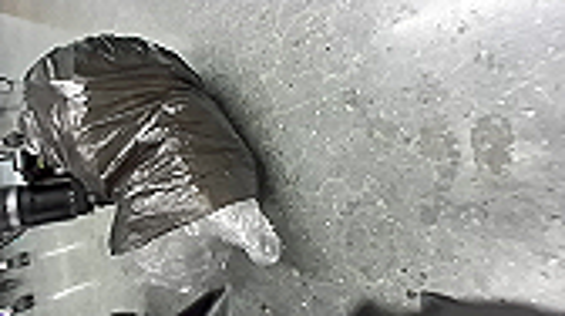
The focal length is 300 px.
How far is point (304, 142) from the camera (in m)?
0.356
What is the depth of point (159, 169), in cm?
30.9
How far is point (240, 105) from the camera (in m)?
0.423
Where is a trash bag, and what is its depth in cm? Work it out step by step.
Location: (126, 126)
Endpoints: (67, 44), (190, 220)
Apparent span = sqrt((190 - 67)^2 + (220 - 44)^2) = 215 px
Actual span: about 22.7 cm
Depth = focal length * actual span / apparent span = 300 * 22.7 / 215 = 31.7 cm
